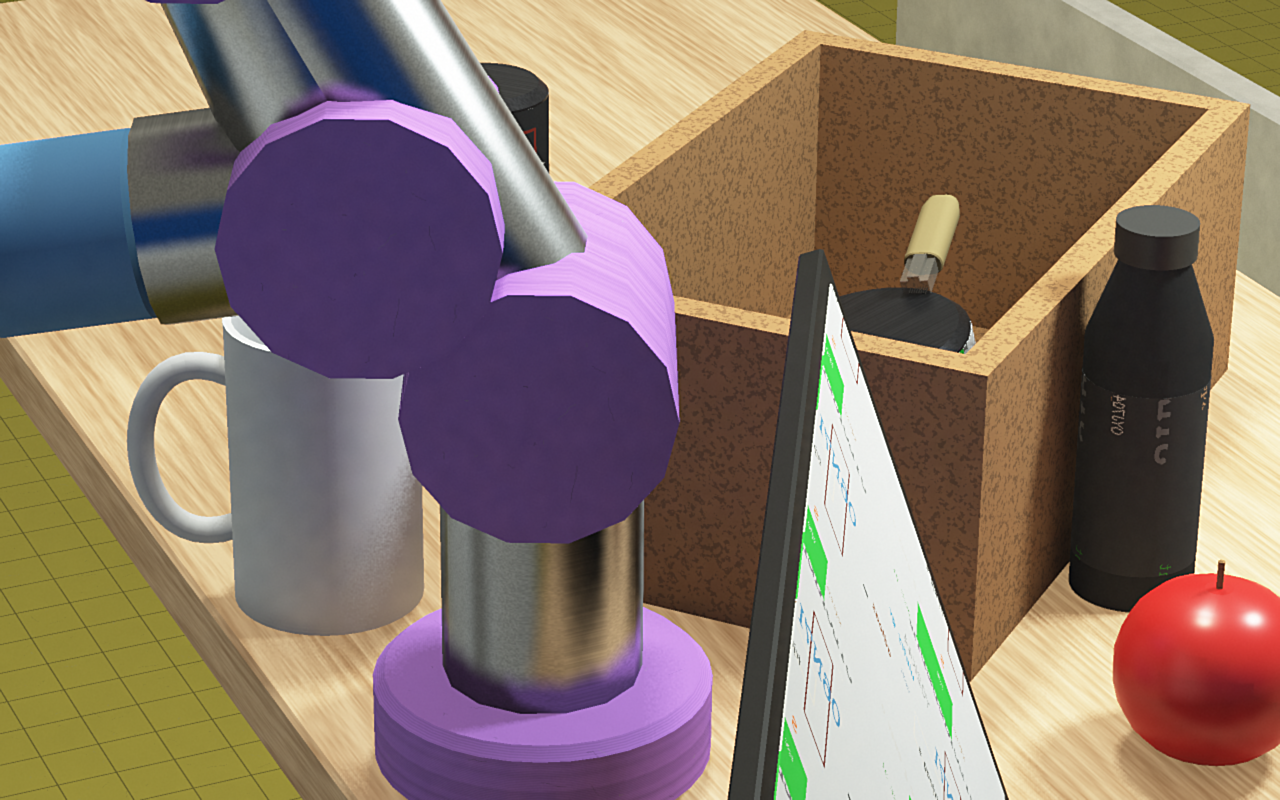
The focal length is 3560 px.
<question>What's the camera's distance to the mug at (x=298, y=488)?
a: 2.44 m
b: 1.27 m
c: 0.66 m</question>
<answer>b</answer>
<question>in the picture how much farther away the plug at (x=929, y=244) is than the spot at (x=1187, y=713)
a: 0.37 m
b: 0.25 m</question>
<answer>b</answer>
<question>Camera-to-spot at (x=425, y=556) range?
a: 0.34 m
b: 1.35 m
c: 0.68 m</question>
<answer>b</answer>
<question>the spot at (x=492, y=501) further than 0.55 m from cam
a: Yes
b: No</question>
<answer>a</answer>
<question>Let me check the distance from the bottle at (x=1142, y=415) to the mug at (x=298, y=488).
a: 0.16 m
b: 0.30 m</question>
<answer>b</answer>
